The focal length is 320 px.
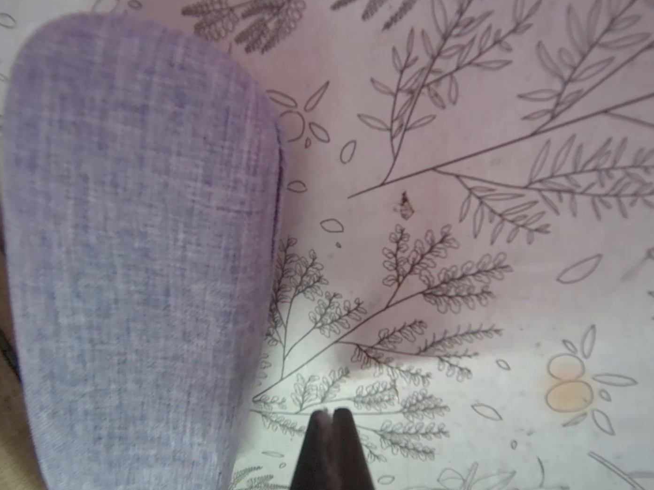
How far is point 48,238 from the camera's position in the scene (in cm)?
7.1

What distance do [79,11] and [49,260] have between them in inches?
2.51

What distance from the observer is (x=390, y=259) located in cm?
9.9

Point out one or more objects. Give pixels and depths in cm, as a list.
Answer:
- lavender case [137, 267]: 7.3 cm

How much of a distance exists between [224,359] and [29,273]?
4.8 cm

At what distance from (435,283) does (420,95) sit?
5.2 cm

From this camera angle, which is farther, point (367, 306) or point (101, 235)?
point (367, 306)

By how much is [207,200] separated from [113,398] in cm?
6.0

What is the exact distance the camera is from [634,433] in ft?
0.355

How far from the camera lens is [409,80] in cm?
8.5

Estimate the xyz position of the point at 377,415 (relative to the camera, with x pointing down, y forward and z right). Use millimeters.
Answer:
(60, 118, 19)

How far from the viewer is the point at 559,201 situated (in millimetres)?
89

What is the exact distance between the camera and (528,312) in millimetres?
99

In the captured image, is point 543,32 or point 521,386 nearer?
point 543,32

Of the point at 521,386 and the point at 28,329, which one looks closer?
the point at 28,329

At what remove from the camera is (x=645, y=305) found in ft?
0.311

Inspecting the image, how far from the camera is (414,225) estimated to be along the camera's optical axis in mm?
95

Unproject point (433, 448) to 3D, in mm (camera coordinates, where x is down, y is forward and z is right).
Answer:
(73, 120, 41)
